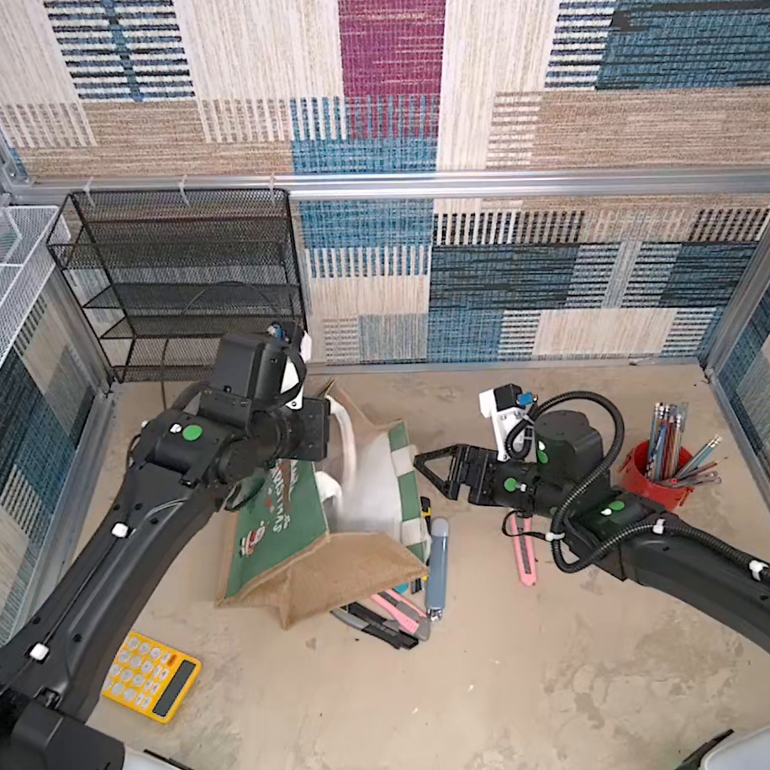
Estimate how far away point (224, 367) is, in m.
0.563
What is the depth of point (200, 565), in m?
0.870
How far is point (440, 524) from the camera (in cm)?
100.8
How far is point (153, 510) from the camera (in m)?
0.480
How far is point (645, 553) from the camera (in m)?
0.592
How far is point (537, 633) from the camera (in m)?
0.906
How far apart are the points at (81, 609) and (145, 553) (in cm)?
5.6
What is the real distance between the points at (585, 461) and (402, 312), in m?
0.613
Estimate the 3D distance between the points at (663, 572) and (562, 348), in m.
0.740
